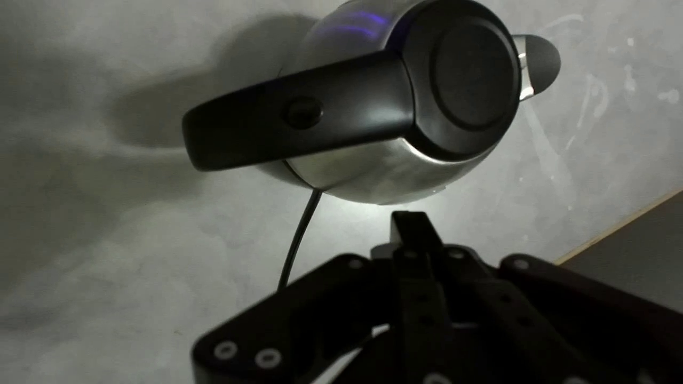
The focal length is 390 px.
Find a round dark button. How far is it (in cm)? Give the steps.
Pixel: (302, 113)
Edges: (283, 113), (323, 113)
Size in pixels = 323 − 283 = 40 px
Actual size ≈ 1.8 cm
Distance = focal length × actual size / size in pixels = 390 × 1.8 / 40 = 17.6 cm
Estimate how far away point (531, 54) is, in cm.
22.6
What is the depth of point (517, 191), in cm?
47.8
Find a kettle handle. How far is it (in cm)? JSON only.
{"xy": [338, 105], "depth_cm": 17.7}
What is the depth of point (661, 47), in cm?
50.5
